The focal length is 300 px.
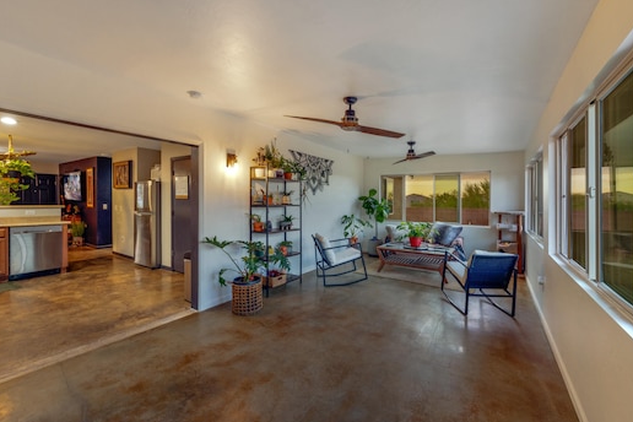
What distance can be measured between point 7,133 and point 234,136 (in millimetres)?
4037

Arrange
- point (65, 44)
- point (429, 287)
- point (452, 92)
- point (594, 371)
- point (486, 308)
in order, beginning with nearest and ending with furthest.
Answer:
point (594, 371), point (65, 44), point (452, 92), point (486, 308), point (429, 287)

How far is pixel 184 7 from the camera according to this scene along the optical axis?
5.58 ft

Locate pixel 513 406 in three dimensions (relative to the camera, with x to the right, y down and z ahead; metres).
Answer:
(1.32, 1.30, 2.02)

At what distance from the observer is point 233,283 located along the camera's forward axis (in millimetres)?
3652

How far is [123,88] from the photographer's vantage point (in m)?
2.82

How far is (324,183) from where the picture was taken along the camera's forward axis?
6057mm

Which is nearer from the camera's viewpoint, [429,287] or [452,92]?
[452,92]

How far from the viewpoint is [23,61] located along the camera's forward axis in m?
2.26

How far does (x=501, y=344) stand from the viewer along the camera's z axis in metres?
2.86

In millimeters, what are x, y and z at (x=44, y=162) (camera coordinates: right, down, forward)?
(-7521, -1365, 8478)

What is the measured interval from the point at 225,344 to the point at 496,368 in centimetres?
236

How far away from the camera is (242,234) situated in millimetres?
4232

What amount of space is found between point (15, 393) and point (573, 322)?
3985 mm

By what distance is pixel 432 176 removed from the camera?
712 cm

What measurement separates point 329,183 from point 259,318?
3391 mm

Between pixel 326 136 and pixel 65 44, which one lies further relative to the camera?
pixel 326 136

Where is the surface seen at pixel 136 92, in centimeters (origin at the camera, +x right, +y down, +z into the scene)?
(-174, -116, 292)

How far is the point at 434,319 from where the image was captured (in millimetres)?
3445

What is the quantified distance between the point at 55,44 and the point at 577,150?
4.13 metres

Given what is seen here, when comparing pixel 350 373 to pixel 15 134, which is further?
pixel 15 134

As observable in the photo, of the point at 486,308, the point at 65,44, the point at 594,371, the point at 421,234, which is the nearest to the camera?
the point at 594,371

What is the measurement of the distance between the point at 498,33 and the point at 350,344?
2744 mm
